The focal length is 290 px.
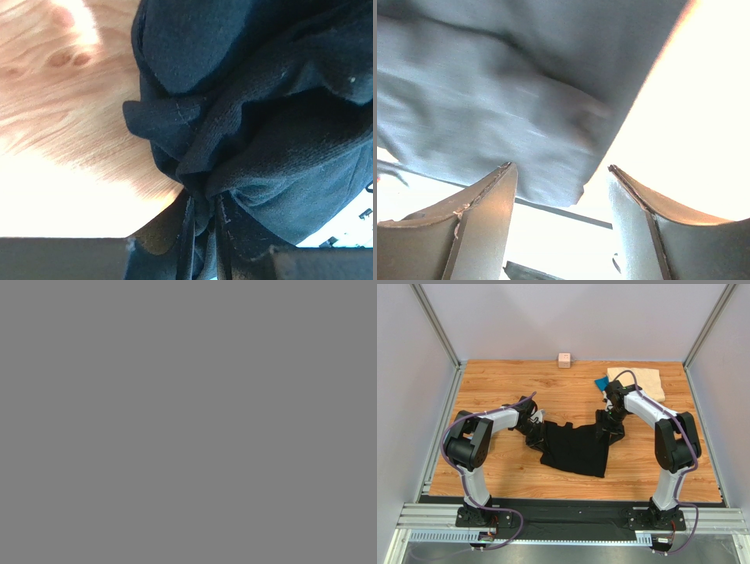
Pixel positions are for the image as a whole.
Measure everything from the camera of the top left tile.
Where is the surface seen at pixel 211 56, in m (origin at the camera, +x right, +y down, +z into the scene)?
(0.007, -0.023, 0.081)

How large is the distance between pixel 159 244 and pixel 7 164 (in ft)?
0.168

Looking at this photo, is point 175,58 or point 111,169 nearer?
point 175,58

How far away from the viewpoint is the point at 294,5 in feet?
0.261

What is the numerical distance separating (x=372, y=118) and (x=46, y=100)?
0.092 m

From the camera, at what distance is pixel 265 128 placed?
97 mm

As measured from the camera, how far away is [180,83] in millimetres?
86

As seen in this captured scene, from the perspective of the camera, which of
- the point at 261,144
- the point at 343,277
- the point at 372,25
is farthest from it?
the point at 261,144

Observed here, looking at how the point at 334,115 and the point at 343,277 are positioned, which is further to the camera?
the point at 334,115

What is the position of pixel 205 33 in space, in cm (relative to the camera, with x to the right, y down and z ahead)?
(0.5, -2.8, 7.6)

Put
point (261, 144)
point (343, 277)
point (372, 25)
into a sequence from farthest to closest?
point (261, 144) → point (372, 25) → point (343, 277)

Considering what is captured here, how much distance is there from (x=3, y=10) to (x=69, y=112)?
30 millimetres

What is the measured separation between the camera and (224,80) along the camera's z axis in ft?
0.290

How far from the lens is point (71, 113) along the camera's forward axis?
86 millimetres

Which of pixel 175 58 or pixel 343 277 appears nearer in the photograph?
pixel 343 277

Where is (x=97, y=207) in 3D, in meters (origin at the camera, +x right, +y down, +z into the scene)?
(-0.038, 0.029, 0.124)

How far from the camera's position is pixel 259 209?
132 millimetres

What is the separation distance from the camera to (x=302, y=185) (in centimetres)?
13.4

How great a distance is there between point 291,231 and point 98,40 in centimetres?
14.9

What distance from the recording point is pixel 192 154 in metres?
0.098

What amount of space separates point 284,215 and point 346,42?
99mm

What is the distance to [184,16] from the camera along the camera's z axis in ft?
0.240
